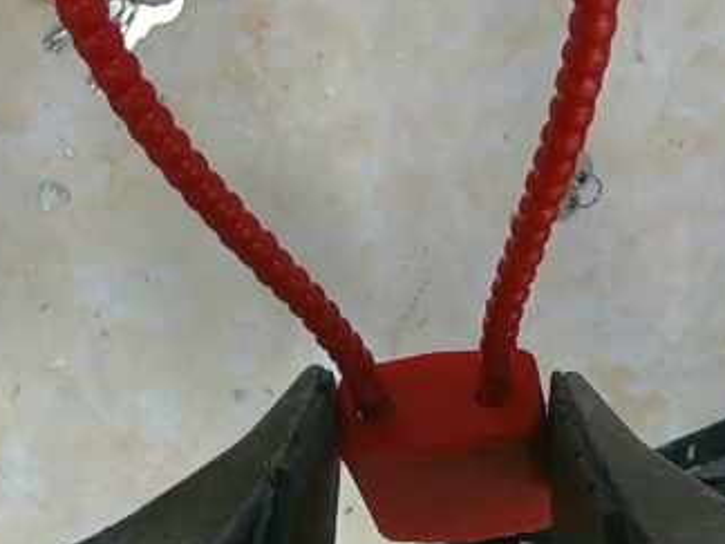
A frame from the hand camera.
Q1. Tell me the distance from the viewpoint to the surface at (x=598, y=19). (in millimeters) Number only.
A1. 94

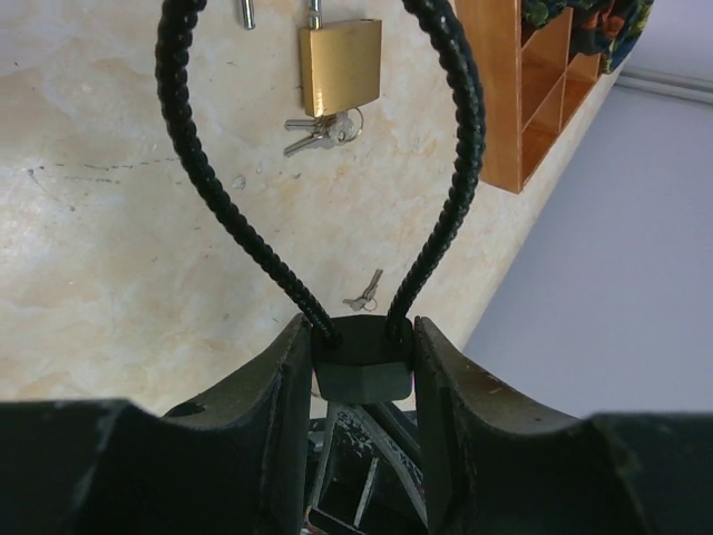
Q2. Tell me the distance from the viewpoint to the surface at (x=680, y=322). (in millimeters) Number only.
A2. 656

